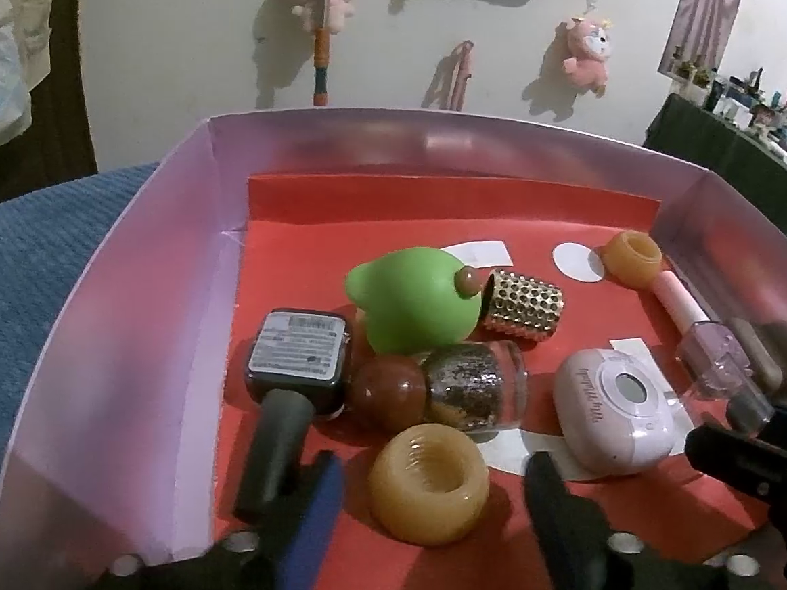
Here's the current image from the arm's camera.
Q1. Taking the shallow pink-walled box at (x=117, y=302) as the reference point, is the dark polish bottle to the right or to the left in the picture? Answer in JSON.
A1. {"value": "right"}

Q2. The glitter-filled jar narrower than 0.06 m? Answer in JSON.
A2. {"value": true}

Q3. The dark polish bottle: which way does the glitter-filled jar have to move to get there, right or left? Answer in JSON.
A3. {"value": "left"}

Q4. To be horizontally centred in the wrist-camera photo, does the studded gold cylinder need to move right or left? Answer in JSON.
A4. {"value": "left"}

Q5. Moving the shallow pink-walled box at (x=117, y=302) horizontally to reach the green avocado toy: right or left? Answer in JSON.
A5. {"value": "right"}

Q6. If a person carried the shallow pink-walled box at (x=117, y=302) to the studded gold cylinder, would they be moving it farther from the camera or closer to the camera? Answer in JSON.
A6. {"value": "farther"}

